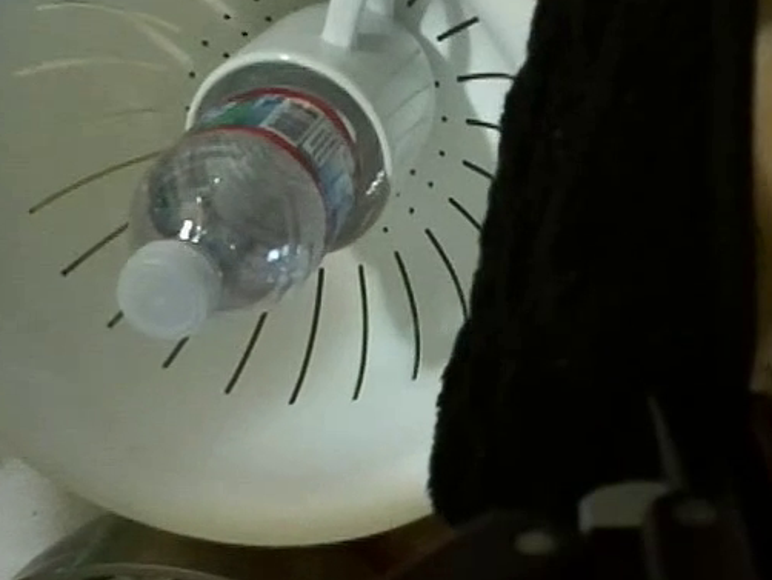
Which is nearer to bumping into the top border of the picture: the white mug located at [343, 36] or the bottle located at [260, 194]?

The white mug

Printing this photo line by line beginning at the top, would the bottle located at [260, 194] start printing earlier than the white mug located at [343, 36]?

No

